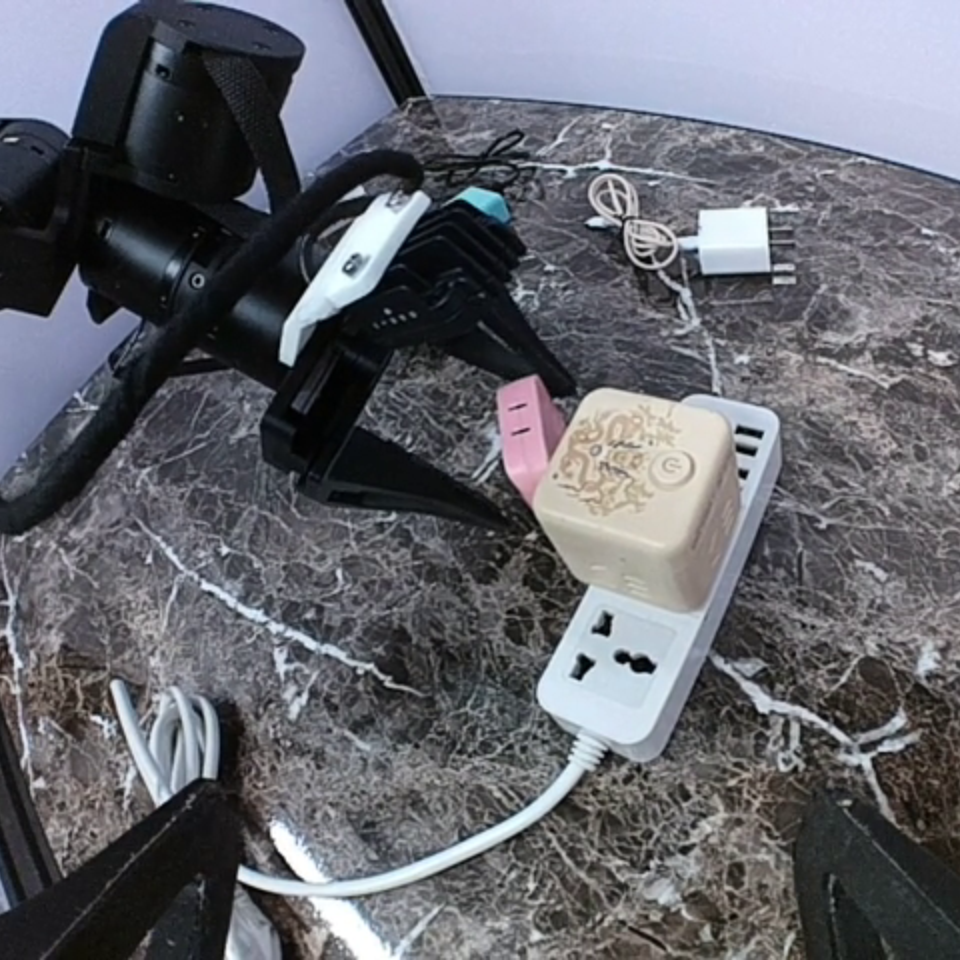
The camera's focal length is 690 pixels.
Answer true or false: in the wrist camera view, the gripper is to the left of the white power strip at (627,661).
true
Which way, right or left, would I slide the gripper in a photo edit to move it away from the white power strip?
left
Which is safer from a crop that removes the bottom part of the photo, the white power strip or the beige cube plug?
the beige cube plug
